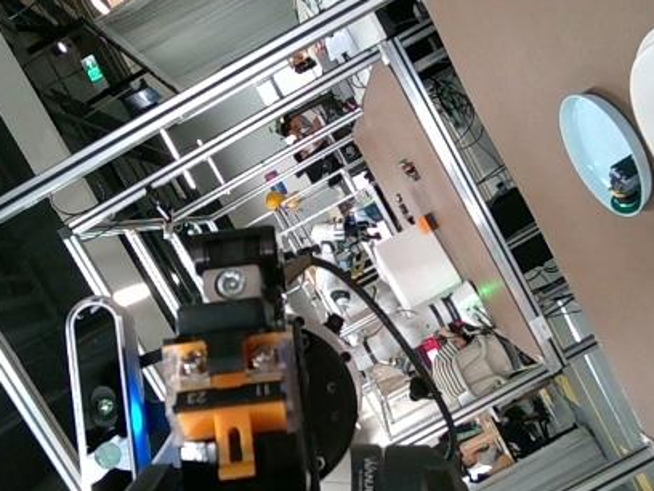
How far apart are the blue plate at (606, 140) and the surface at (411, 150) in real space, point to point (cm)? Round it. Tell me briefly. Looks like 162 cm.
closer one? the surface at (270, 461) / the blue plate at (606, 140)
Answer in a sentence. The nearer one is the surface at (270, 461).
camera to the surface at (411, 150) distance pls
Measure in cm. Round it. Answer in a sentence. I'd estimate 241 cm.
how much farther is the surface at (470, 28) compared to the surface at (238, 374)
Measure in cm. Round it. Tell me briefly. 97 cm, approximately.
